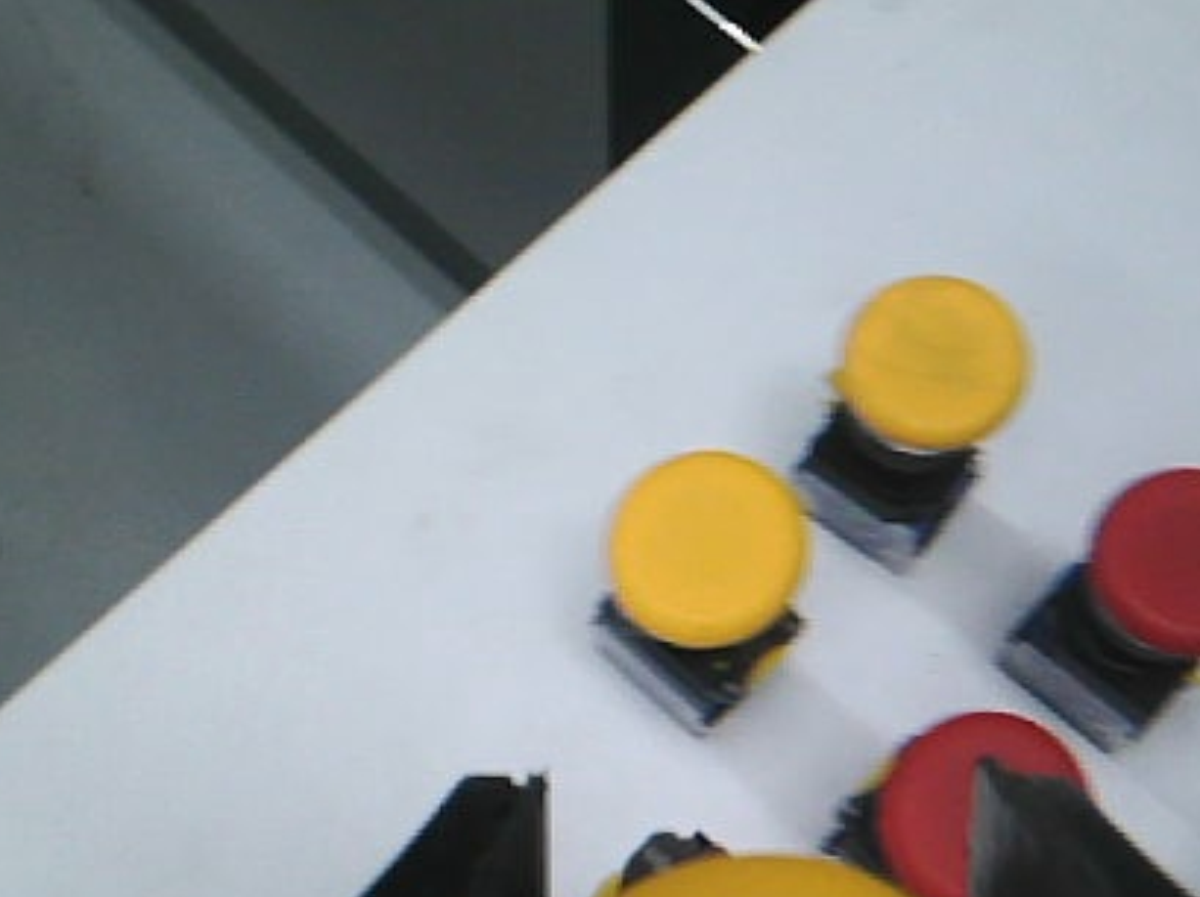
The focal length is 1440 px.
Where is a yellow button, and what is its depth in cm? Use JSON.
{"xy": [708, 546], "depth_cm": 26.4}
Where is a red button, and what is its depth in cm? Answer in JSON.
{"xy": [1192, 564], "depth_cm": 27.0}
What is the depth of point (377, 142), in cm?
106.0
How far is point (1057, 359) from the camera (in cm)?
36.9
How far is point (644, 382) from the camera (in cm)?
35.9
